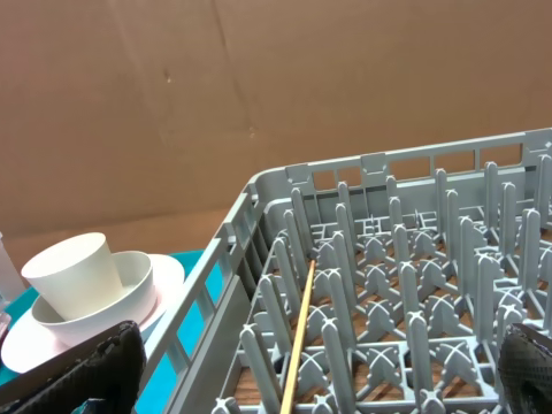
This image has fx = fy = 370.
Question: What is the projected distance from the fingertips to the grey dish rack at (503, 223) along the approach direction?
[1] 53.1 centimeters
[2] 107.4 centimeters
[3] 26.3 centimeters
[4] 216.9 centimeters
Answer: [3]

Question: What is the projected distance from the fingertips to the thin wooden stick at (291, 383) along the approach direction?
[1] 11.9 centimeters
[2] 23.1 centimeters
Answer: [1]

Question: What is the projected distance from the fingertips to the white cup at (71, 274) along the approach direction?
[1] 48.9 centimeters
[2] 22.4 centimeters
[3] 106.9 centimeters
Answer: [2]

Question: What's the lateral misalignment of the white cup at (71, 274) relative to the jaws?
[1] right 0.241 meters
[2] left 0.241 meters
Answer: [2]

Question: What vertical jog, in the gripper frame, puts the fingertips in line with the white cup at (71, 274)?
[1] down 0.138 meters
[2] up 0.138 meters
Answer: [1]

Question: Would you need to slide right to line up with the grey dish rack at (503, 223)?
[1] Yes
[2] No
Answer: [1]

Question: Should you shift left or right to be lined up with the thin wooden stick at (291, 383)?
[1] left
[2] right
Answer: [1]

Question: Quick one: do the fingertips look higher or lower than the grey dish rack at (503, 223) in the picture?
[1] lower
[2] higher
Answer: [1]

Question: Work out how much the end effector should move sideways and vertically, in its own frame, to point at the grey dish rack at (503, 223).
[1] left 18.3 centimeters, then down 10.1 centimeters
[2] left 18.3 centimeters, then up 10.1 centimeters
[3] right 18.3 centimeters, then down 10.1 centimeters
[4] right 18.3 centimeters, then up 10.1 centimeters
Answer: [3]

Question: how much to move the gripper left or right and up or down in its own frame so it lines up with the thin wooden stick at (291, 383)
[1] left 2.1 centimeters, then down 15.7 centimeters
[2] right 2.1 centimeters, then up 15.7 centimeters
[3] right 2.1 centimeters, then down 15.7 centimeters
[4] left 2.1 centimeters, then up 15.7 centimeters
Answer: [1]

